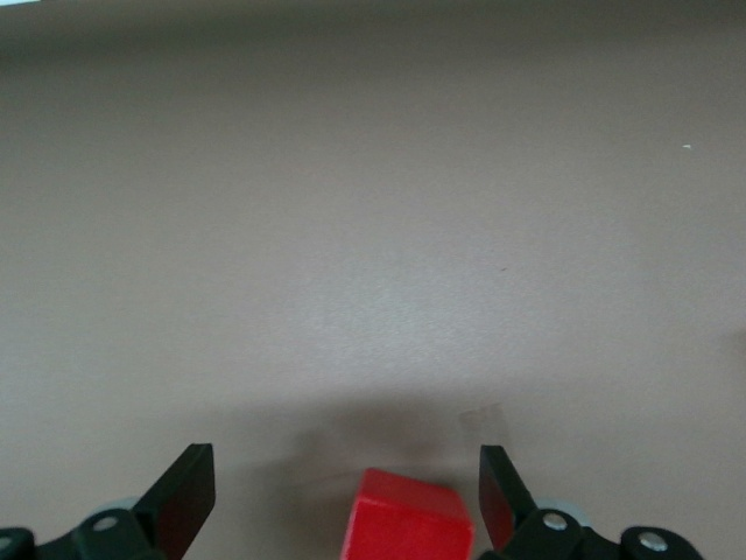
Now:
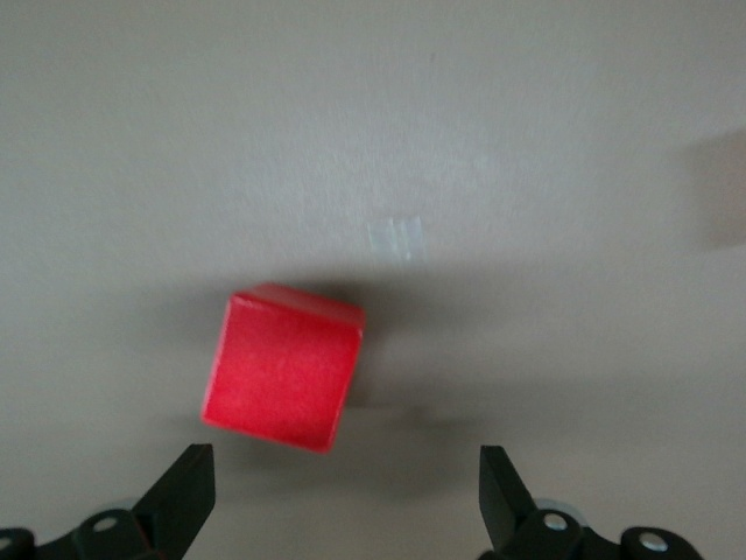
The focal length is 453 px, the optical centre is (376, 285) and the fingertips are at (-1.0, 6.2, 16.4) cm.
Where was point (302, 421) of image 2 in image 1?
out of view
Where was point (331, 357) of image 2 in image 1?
[447, 551]
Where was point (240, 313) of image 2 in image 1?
[365, 512]
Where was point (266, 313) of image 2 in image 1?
[387, 512]
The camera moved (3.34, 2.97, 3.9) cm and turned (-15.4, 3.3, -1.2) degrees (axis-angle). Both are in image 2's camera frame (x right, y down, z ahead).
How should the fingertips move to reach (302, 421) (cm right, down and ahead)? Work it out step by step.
In image 1: out of view, so can't triangulate
Depth ≈ 16.4 cm
Right of the camera = (x − centre x) × depth / focal length = (302 − 376) × 16.4 / 453 = -2.7 cm
Down from the camera = (y − centre y) × depth / focal length = (421 − 285) × 16.4 / 453 = 4.9 cm
From the fingertips = (right, down, depth) − fingertips = (-2.7, 4.9, 16.4) − (-1.0, 6.2, 16.4) = (-1.7, -1.3, 0.0) cm
Would the fingertips close on that exact spot? maybe
